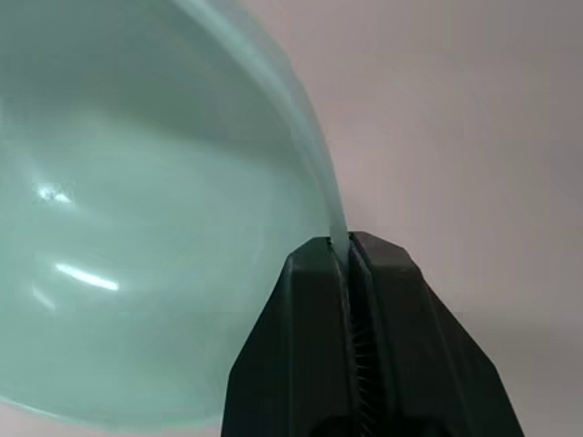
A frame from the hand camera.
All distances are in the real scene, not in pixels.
The direct distance between the spot at pixel (136, 397) and the spot at pixel (171, 187) works out to 55 mm.
The straight-line distance between the spot at pixel (43, 93) and the spot at pixel (32, 320) is 61 mm.
The camera depth at the spot at pixel (32, 320) is 142 mm.
The distance from the camera to the spot at pixel (171, 187) is 129 mm.
Of the spot at pixel (370, 366) and the spot at pixel (63, 355), nearest the camera position is the spot at pixel (370, 366).
The spot at pixel (136, 397) sits 136 mm from the camera.
